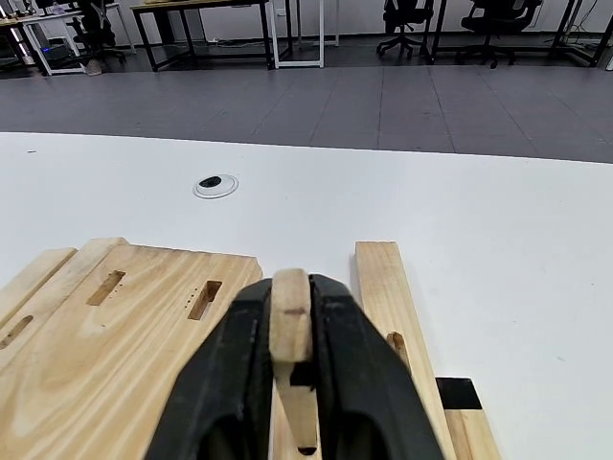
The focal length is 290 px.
Q1. how far is it the surface at (438,409) to the surface at (465,290)
A1. 3.8 inches

Q2. how far is it the surface at (527,237) to the surface at (464,264)
A2. 2.5 inches

Q3. how far is it the surface at (468,197) to the surface at (533,163)
A3. 3.7 inches

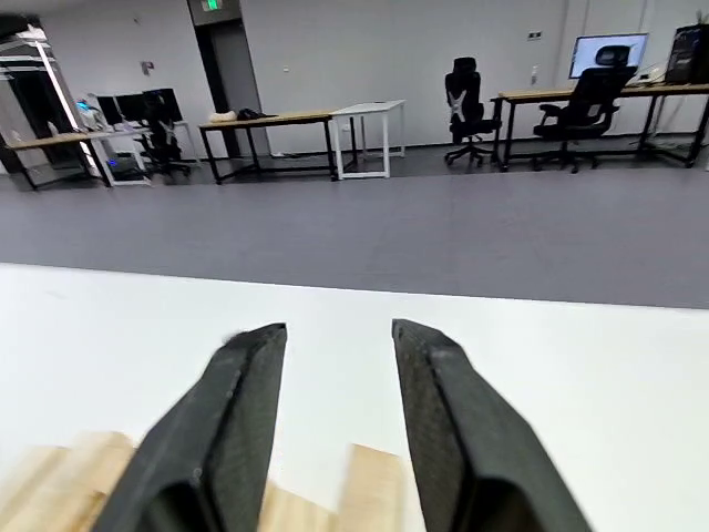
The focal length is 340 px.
Q4. how far is it the surface at (414,334) to the surface at (464,390)
A4. 0.8 inches

Q5. how far is it the surface at (452,396) to the surface at (260,293)
A5. 15.7 inches

Q6. how far is it the surface at (470,375) to the surface at (209,292)
A6. 17.4 inches

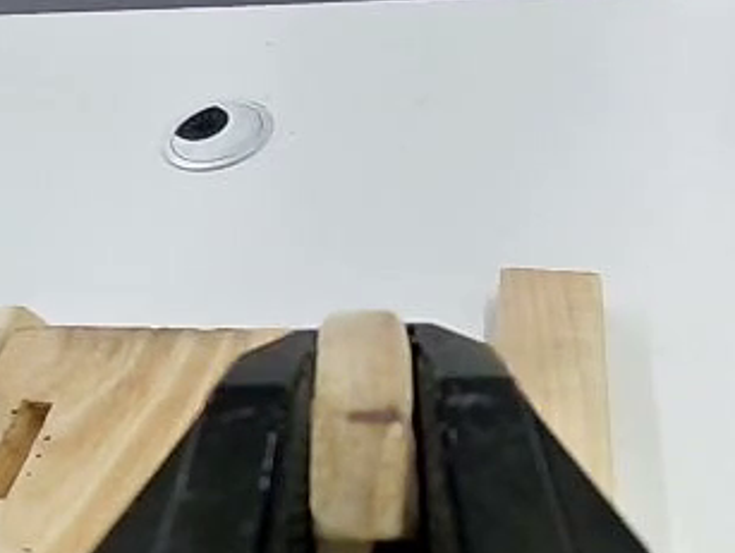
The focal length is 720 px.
Q7. how far is it the surface at (470,257) to the surface at (582,290)
A7. 2.1 inches

Q8. how far is it the surface at (508,44) to the surface at (729,333)
A8. 7.9 inches

Q9. how far is it the surface at (688,106) to the surface at (535,44)
A9. 3.5 inches

